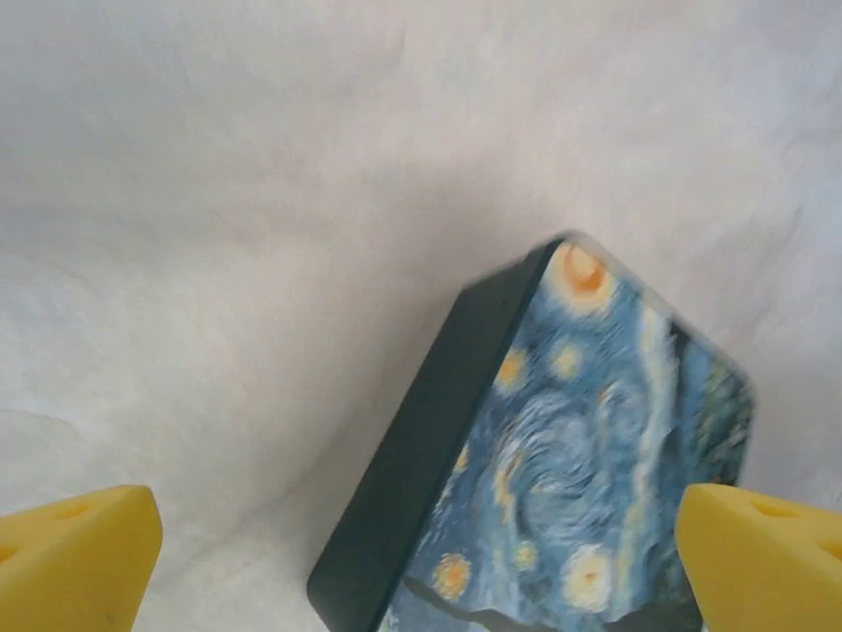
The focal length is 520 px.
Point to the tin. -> (592,448)
